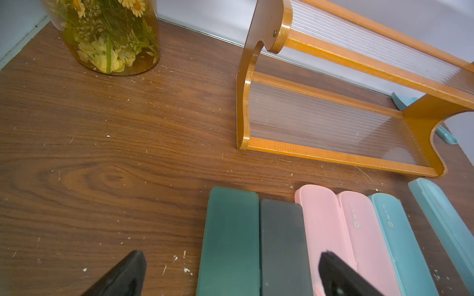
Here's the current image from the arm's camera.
What is the remaining forward travel for the fingers to reach the teal case @ [412, 270]? Roughly is fine.
Answer: 100 millimeters
What vertical offset, in the gripper frame, lies between the teal case @ [412, 270] and the gripper's approach axis? Roughly is fine.
Answer: 180 millimeters down
Left/right offset of the teal case @ [412, 270] with respect to the end effector? Roughly is fine.
Answer: 283 millimeters to the right
